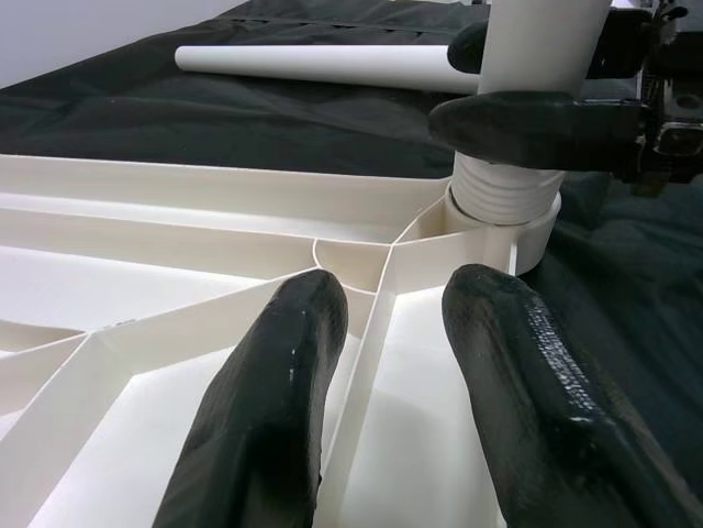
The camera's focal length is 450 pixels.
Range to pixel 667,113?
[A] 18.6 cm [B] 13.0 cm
B
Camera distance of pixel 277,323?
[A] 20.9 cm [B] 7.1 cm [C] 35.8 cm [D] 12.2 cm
B
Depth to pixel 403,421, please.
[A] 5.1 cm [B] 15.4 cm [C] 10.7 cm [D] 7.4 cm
B
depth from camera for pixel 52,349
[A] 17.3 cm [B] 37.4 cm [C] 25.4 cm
A
